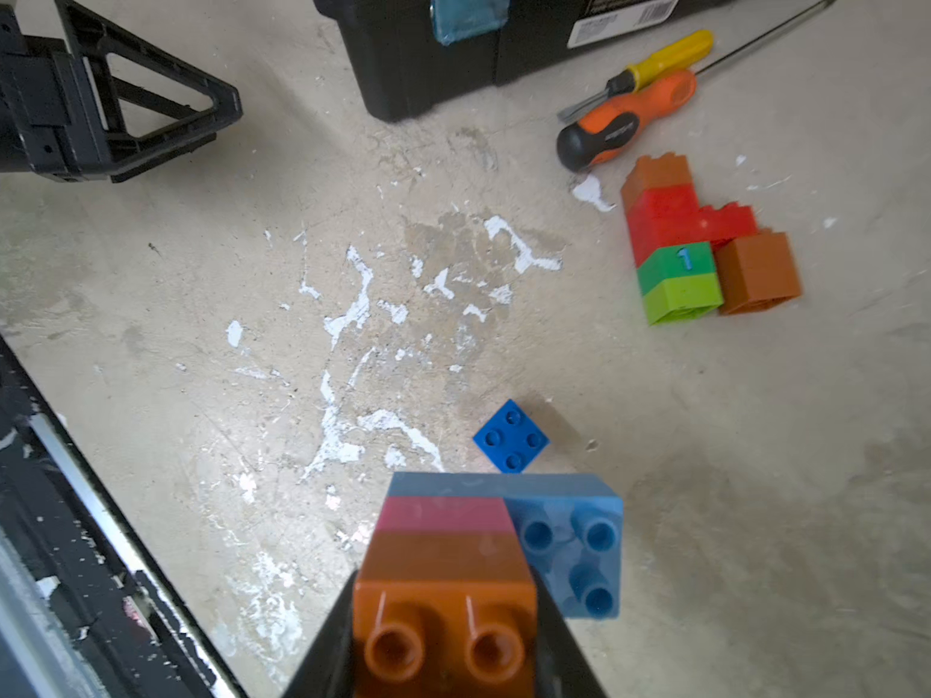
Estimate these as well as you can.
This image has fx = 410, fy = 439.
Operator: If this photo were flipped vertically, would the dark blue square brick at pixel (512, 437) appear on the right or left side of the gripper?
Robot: Right.
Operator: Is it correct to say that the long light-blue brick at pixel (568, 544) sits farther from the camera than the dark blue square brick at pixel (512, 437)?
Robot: No.
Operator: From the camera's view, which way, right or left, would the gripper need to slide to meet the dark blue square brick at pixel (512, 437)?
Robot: Right.
